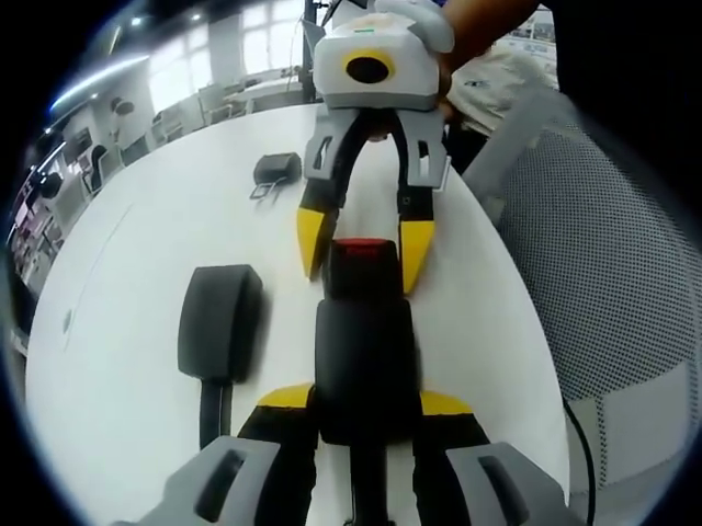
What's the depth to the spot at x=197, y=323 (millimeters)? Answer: 114mm
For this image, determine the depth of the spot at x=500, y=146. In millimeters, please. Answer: 210mm
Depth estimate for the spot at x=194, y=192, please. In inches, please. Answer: 9.7in
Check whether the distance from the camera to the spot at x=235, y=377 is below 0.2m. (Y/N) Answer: Y
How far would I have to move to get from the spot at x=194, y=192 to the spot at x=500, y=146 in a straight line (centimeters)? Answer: 41.0cm
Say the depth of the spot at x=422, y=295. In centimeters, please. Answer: 16.1cm
